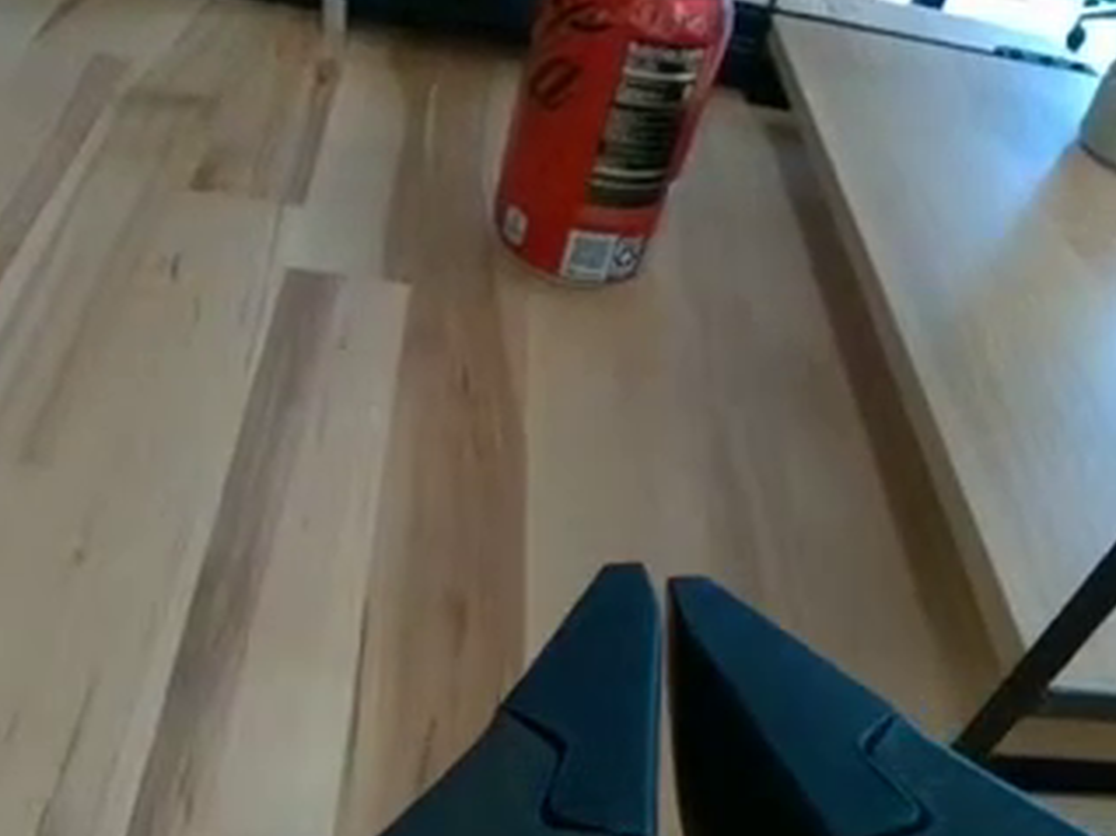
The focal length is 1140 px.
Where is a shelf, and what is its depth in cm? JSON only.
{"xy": [1082, 386], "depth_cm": 37.6}
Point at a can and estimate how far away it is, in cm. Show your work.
Pixel: (610, 99)
Opposite edges: (523, 78), (696, 121)
Span in the image = sqrt((696 - 523)^2 + (121 - 78)^2) = 178 px
Physical span: about 6.1 cm
Depth = focal length * physical span / span in the image = 1140 * 6.1 / 178 = 39.1 cm
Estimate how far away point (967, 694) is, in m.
0.324
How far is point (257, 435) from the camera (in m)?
0.342
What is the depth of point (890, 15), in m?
0.648
